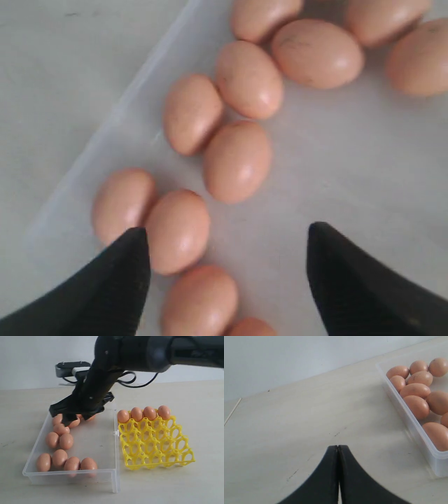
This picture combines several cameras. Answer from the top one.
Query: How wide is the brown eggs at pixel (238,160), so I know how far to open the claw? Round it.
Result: 5 cm
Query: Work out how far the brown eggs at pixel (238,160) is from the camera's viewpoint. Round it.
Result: 22 cm
